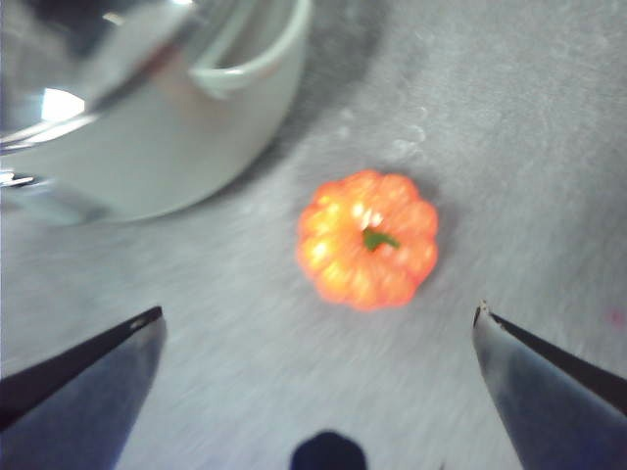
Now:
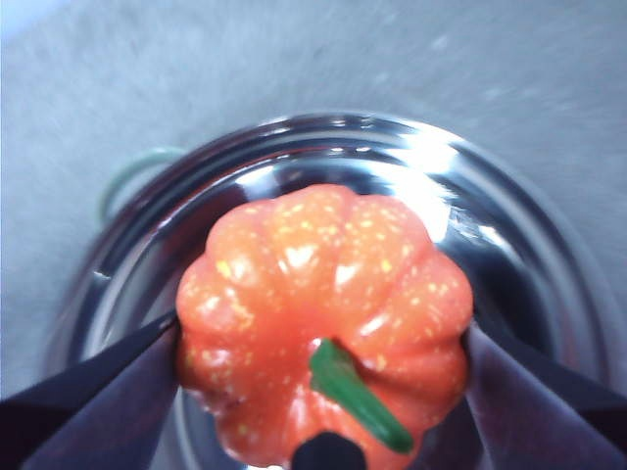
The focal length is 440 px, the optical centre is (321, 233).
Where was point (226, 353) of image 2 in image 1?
moved
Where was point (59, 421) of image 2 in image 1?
on the gripper
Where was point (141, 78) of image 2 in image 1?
out of view
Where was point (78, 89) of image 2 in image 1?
out of view
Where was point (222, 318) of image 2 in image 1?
moved
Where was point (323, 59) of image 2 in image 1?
out of view
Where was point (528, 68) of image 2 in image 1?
out of view
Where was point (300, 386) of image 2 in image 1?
moved
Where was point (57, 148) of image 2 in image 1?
out of view
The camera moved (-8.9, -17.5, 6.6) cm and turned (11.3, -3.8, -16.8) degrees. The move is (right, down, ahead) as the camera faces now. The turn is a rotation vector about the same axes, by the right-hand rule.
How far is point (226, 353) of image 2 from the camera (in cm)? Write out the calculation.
Match in image 1: it moved, so can't triangulate
Depth by eye ≈ 9.8 cm
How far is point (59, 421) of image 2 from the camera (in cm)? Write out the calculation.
Match in image 1: it moves with the camera, so can't triangulate
Depth by eye ≈ 5.5 cm
